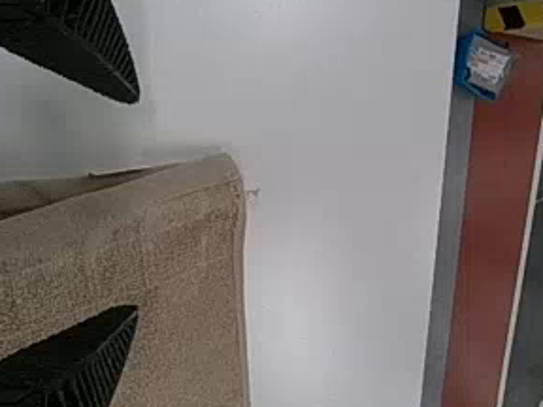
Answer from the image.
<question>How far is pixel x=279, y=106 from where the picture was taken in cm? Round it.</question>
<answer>roughly 27 centimetres</answer>
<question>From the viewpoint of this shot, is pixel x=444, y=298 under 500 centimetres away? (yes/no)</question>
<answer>yes</answer>
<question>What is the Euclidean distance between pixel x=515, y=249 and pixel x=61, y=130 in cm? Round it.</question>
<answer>roughly 300 centimetres</answer>
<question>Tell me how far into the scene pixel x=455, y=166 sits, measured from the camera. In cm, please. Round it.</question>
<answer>roughly 194 centimetres</answer>
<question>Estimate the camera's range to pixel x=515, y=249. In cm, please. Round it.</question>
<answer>roughly 262 centimetres</answer>
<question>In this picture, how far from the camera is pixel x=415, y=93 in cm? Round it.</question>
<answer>roughly 34 centimetres</answer>
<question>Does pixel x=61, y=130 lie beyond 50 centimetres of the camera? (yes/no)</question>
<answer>no</answer>
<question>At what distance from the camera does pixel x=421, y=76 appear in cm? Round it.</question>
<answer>roughly 34 centimetres</answer>
